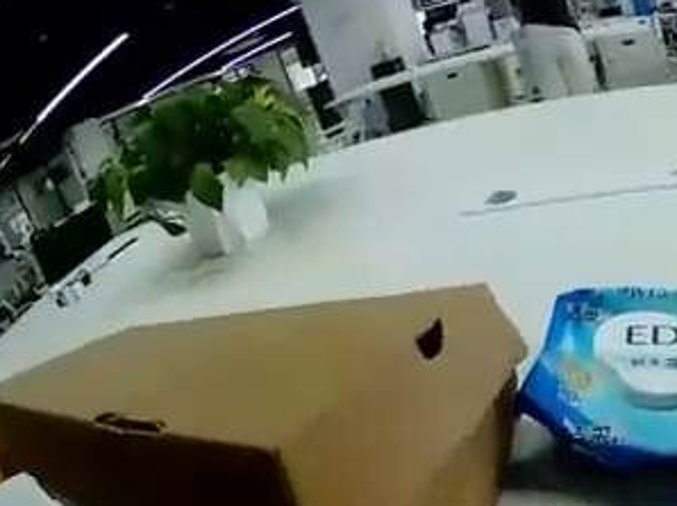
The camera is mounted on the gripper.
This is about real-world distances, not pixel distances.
Checking: how far is the point at column 432, row 10 from the point at column 435, row 255?
=> Around 618 cm.
Let me check the distance from the point at column 425, row 17 to the point at column 505, row 164.
=> Approximately 589 cm.
Is the point at column 432, row 10 more distant from the camera than 300 cm?
=> yes
What's the front-to-back distance from the point at column 628, row 159 to the point at column 505, row 164, relative to the camera?
=> About 14 cm further away.
